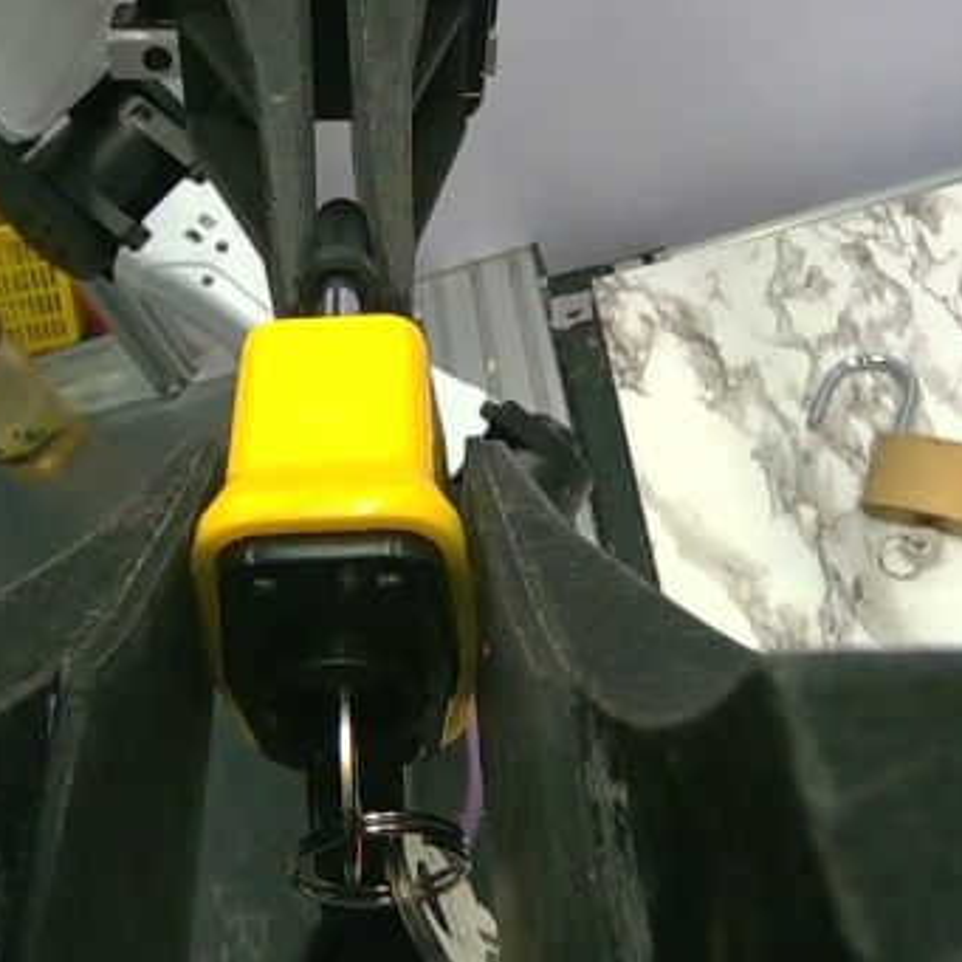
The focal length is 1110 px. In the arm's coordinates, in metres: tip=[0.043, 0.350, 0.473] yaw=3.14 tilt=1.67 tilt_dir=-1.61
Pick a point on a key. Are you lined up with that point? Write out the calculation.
Key: pixel (348, 780)
Spot straight below the gripper: (351, 462)
Gap right in the picture ~ 0.004 m
Gap up in the picture ~ -0.048 m
Picture right, in the arm's axes = (cos(yaw), sin(yaw)) = (cos(3.14), sin(3.14)) = (-1.000, 0.002)
Picture up, in the arm's axes = (-sin(yaw), cos(yaw)) = (-0.002, -1.000)
Move = gap right * picture right + gap up * picture up = 0.004 * (-1.000, 0.002) + (-0.048) * (-0.002, -1.000) = (-0.004, 0.048) m
Target = tip + move = (0.043, 0.350) + (-0.004, 0.048) = (0.039, 0.398) m
Distance to move = sqrt((-0.004)**2 + 0.048**2) = 0.048 m
Lined up (within 0.02 m)? 0.048 >= 0.02, so no
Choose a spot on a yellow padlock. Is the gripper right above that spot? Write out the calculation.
Yellow padlock: pixel (328, 418)
Spot straight below the gripper: (351, 462)
Gap right in the picture ~ 0.005 m, ignoring height (the point only appears left of the landing spot because of the viewpoint)
Gap up in the picture ~ -0.012 m, ignoring height (the point only appears above the landing spot because of the viewpoint)
Picture right, in the arm's axes = (cos(yaw), sin(yaw)) = (cos(3.14), sin(3.14)) = (-1.000, 0.002)
Picture up, in the arm's axes = (-sin(yaw), cos(yaw)) = (-0.002, -1.000)
Move = gap right * picture right + gap up * picture up = 0.005 * (-1.000, 0.002) + (-0.012) * (-0.002, -1.000) = (-0.005, 0.012) m
Target = tip + move = (0.043, 0.350) + (-0.005, 0.012) = (0.038, 0.362) m
Distance to move = sqrt((-0.005)**2 + 0.012**2) = 0.013 m
Lined up (within 0.02 m)? 0.013 < 0.02, so yes
